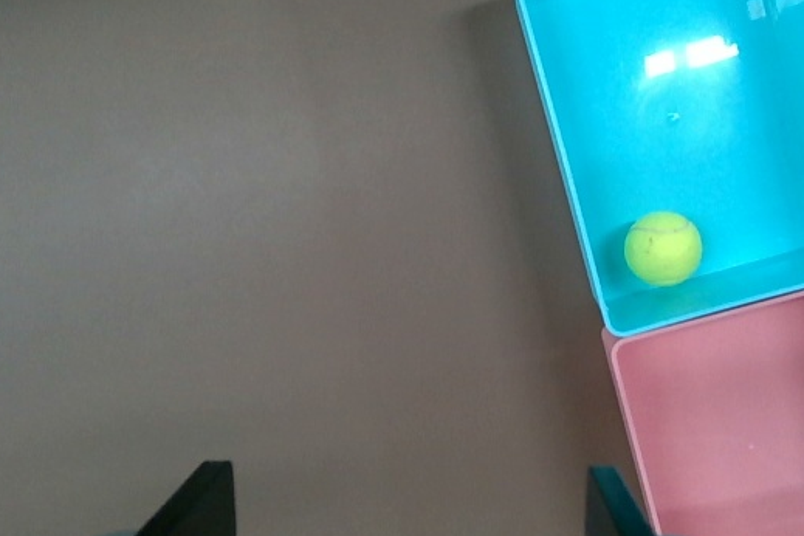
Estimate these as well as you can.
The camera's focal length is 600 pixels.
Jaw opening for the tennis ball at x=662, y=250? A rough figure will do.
64 mm
